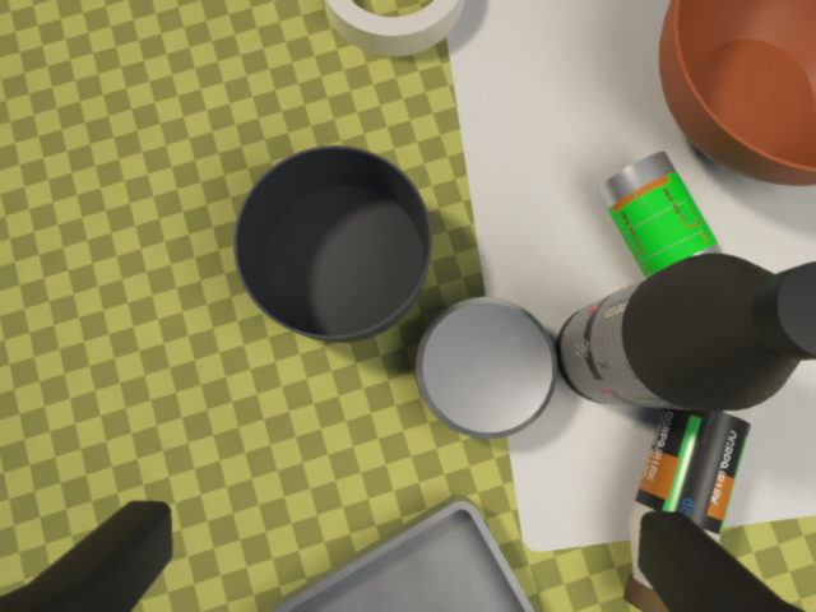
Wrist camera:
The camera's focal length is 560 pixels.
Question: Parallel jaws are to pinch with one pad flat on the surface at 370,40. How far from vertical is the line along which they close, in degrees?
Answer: 90 deg

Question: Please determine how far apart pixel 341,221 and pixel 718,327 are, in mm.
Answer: 249 mm

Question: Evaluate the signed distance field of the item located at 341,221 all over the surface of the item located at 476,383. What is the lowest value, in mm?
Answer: 16 mm

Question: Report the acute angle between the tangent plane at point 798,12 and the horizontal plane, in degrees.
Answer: 45 deg

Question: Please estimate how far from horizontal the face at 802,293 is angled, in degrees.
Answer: 0 deg

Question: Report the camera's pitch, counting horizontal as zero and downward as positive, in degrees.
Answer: 81 deg

